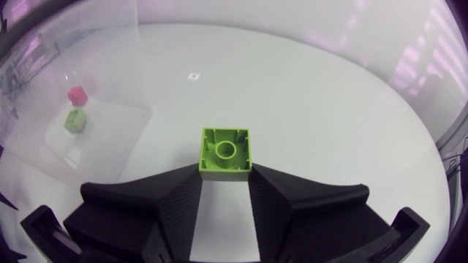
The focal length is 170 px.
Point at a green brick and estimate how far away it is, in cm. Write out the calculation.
Location: (224, 165)
Edge pixels: (225, 128), (225, 180)
Apparent size = 180 - 128 = 52 px
Actual size ≈ 3.4 cm
Depth = focal length × actual size / apparent size = 170 × 3.4 / 52 = 11.1 cm
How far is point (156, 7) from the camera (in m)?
0.436
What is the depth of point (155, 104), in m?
0.224
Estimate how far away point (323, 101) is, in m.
0.242
